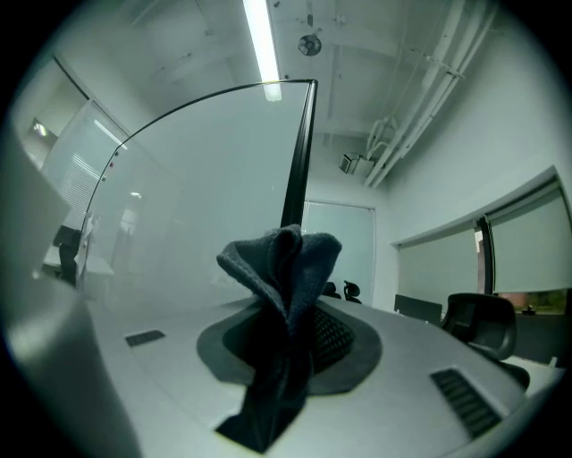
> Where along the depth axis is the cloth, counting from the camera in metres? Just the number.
0.09
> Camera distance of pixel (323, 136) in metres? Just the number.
2.31
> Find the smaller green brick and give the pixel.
not in frame
